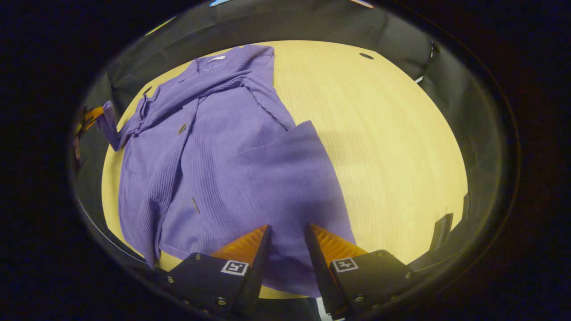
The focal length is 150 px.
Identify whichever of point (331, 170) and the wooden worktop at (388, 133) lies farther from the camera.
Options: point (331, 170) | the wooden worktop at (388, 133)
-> the wooden worktop at (388, 133)
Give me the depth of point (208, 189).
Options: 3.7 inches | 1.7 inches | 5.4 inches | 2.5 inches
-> 5.4 inches
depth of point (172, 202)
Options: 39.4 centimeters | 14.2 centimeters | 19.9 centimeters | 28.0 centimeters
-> 14.2 centimeters
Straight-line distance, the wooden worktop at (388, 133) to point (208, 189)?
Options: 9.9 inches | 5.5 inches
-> 9.9 inches
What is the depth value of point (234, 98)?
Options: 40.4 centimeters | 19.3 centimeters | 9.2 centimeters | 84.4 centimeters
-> 19.3 centimeters
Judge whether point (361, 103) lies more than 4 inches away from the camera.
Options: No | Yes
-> Yes
